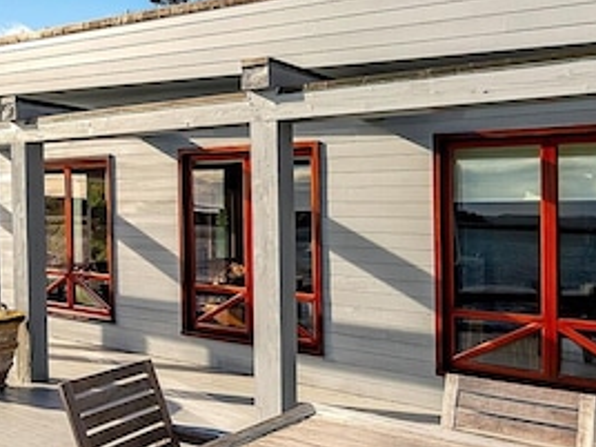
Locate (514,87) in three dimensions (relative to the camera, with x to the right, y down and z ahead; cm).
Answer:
(106, -67, 360)

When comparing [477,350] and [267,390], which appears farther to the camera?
[477,350]

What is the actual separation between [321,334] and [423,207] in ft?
4.69

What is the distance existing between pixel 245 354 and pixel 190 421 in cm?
172

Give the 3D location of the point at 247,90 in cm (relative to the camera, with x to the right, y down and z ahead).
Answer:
(-33, -83, 438)

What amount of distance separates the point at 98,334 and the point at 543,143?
5.05 m

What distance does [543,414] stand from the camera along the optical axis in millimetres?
2695

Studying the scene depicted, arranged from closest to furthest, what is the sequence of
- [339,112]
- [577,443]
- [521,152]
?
1. [577,443]
2. [339,112]
3. [521,152]

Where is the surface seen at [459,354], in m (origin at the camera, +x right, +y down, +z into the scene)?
(1.23, 1.02, 5.51)

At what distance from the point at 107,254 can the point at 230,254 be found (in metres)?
1.59

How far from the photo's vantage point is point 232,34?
6.00m

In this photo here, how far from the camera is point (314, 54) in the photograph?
5.62 metres

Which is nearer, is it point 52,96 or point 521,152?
point 521,152

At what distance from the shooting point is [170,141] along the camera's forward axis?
23.3 feet

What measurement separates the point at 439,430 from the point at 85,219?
6.12m

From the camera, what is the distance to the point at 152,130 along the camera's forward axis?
4856mm

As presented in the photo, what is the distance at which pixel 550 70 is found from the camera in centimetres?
351

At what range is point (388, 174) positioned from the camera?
576cm

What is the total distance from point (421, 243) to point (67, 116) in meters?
3.00

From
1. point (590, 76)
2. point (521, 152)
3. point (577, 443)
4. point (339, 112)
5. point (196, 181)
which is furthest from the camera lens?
point (196, 181)

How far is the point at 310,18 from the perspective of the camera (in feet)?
18.6

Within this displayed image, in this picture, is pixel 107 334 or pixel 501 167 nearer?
pixel 501 167

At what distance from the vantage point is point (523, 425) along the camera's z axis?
2.73 m
